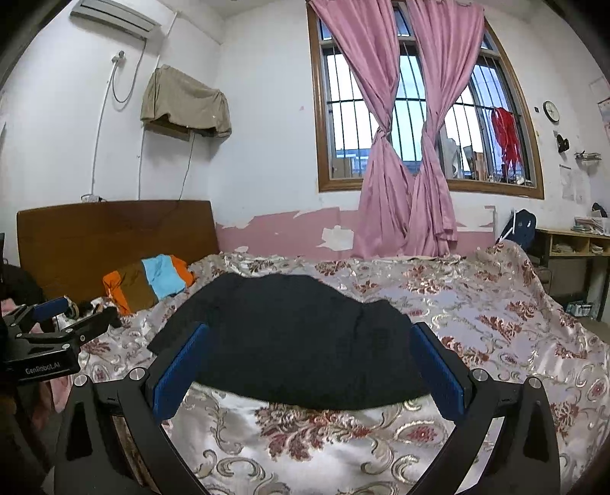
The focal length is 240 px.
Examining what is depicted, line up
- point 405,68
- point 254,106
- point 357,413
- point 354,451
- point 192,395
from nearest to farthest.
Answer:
1. point 354,451
2. point 357,413
3. point 192,395
4. point 405,68
5. point 254,106

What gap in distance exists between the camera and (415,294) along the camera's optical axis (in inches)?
26.64

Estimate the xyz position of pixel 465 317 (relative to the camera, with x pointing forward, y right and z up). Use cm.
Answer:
(51.2, 42.5, -16.1)

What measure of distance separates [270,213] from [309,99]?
902 millimetres

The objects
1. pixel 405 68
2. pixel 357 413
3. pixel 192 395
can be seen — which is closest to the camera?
pixel 357 413

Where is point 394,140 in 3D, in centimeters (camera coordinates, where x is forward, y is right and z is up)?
(136.6, 58.9, 78.9)

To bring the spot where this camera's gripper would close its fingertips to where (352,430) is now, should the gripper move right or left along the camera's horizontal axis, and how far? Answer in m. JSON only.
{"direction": "right", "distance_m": 0.066}

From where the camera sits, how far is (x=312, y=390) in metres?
0.32

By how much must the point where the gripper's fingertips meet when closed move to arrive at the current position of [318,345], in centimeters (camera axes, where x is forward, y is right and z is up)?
(23.7, 1.9, -10.7)

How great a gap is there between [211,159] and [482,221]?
208.3 centimetres

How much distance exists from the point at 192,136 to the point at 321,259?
1.36m

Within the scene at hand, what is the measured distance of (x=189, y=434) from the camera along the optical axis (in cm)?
26.9

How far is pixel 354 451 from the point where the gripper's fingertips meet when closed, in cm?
24.7

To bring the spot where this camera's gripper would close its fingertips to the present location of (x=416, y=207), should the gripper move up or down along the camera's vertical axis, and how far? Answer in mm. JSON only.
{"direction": "up", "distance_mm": 343}

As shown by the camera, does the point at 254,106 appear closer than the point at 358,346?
No

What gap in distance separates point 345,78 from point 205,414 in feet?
6.46

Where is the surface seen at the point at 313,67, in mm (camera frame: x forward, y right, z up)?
(1361, 53, 1447)

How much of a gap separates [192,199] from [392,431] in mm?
1761

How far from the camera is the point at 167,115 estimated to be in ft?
3.51

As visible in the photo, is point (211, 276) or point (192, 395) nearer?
point (192, 395)

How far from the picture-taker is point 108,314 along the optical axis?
64.3 cm

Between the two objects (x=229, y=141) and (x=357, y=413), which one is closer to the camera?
(x=357, y=413)

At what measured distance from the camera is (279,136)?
1.54 meters

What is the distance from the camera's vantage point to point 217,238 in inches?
71.80

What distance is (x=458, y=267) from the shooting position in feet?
3.37

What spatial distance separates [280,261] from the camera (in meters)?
1.38

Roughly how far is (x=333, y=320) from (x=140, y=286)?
3.095 ft
